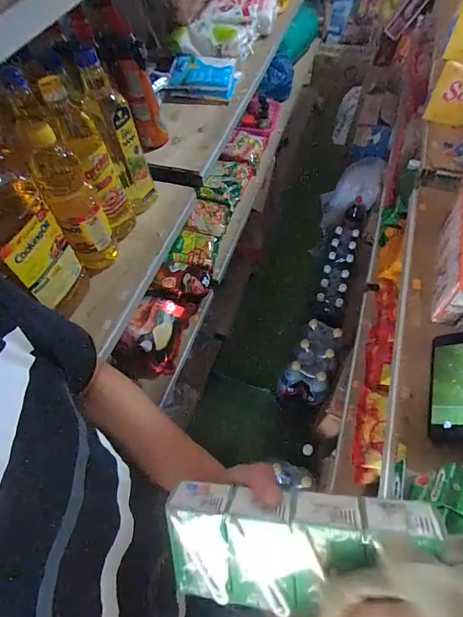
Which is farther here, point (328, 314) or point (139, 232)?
point (328, 314)

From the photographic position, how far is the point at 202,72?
3.147 ft

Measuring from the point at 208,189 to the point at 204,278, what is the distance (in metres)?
0.366

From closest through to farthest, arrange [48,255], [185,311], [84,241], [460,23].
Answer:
[48,255]
[84,241]
[460,23]
[185,311]

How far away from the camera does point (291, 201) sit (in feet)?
5.376

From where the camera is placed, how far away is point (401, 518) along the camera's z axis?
0.794 ft

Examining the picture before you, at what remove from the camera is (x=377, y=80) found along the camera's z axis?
2.109 meters

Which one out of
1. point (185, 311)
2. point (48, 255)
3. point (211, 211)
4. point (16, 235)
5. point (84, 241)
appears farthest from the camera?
point (211, 211)

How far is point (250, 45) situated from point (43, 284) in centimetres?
106.4

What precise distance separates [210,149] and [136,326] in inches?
19.98

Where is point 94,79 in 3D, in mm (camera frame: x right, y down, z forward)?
(-227, -378, 586)

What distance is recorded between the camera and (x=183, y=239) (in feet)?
4.089

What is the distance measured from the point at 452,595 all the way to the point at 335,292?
141.6 cm

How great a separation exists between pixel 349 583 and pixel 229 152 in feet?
4.777

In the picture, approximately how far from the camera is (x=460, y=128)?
885 millimetres

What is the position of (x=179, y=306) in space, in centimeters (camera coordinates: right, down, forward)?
(-15.6, -0.6, 106.1)

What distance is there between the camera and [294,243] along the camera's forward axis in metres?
1.694

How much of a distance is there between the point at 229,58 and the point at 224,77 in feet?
0.309

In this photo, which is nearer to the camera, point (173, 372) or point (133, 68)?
point (133, 68)

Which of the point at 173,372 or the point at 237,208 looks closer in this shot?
the point at 173,372

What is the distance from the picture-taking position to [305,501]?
0.878 feet

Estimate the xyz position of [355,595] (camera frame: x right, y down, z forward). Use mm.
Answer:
(77, 179, 221)

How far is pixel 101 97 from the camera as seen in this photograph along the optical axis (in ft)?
2.008
